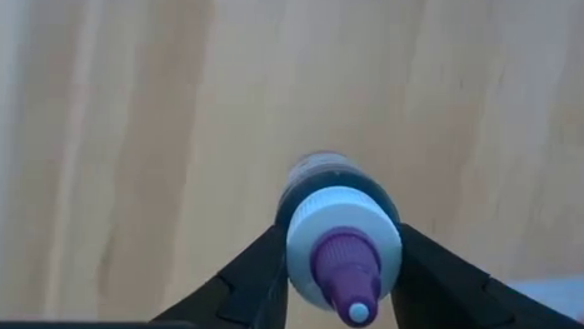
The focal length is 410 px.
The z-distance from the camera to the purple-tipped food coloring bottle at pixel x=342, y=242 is 0.089 metres.
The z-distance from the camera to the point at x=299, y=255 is 0.093 metres.
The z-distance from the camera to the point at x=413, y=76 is 0.267 metres.
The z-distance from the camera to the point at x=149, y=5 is 0.278 metres.
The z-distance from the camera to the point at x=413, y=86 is 0.268 metres.
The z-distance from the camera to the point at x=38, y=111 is 0.288 metres.
